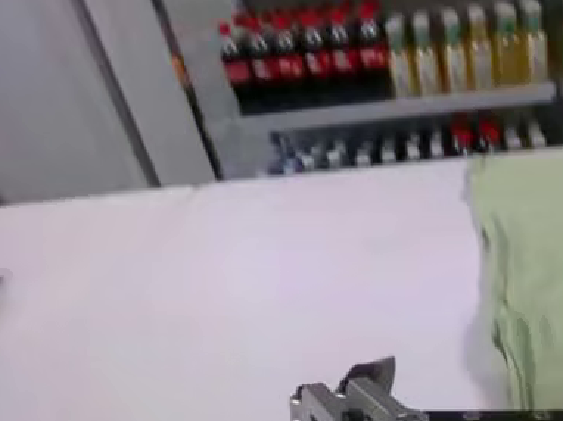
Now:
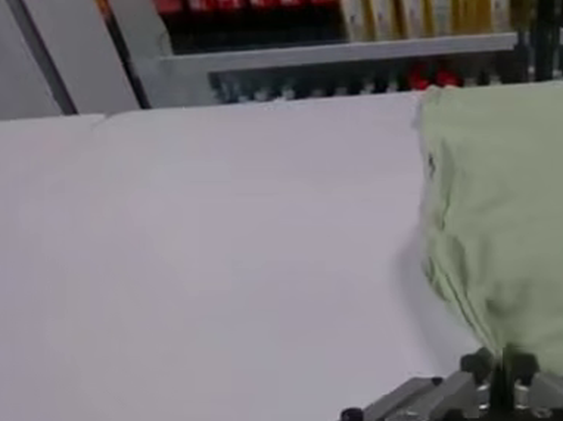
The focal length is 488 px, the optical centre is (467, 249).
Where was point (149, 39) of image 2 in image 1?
[221, 103]
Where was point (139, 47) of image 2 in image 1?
[213, 114]
